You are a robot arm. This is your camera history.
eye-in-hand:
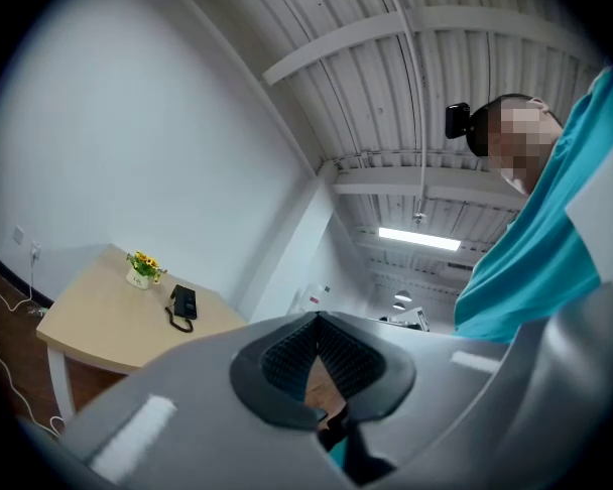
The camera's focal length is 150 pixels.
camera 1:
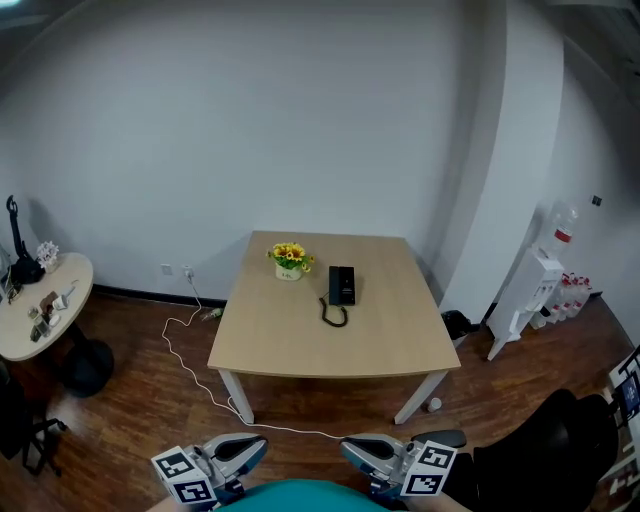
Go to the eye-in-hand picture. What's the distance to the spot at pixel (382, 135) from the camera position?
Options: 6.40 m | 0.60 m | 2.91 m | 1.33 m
1.33 m
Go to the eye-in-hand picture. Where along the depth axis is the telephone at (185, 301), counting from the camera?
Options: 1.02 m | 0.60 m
0.60 m
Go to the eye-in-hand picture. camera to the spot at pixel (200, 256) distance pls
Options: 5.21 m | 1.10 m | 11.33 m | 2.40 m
1.10 m
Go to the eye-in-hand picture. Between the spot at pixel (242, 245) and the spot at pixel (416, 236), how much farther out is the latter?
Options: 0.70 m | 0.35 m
0.35 m
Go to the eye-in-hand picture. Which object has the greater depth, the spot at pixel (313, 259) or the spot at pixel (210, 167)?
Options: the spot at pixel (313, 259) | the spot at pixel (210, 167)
the spot at pixel (313, 259)
